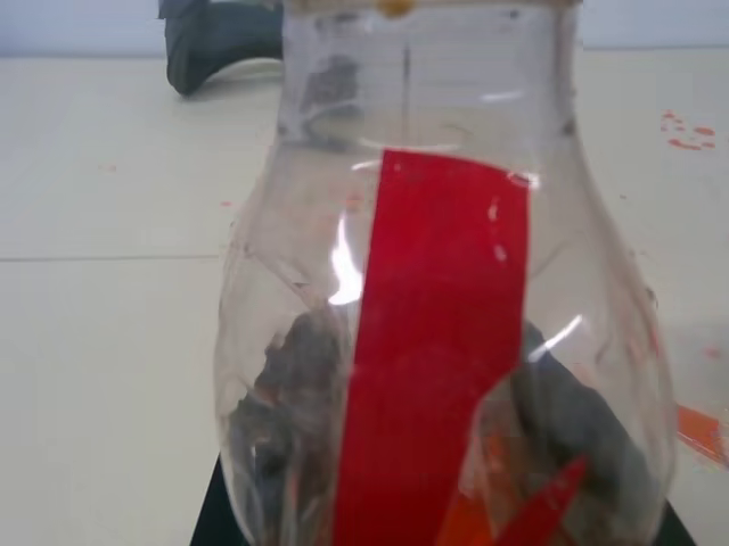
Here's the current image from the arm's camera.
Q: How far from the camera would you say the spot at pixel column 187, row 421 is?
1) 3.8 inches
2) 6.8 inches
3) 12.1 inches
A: 2
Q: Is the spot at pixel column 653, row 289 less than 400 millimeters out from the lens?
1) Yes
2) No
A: 1
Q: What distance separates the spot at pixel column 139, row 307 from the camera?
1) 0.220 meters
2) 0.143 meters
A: 1
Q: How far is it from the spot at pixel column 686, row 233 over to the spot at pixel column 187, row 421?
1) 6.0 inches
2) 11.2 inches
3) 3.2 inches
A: 2
